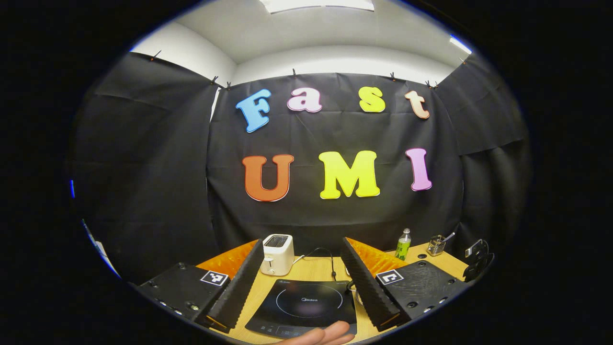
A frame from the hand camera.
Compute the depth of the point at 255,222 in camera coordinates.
Approximately 81.9 centimeters.

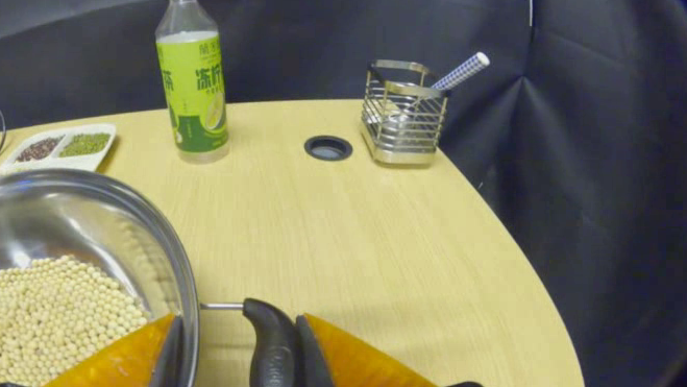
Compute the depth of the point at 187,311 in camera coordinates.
Approximately 12.6 centimeters.

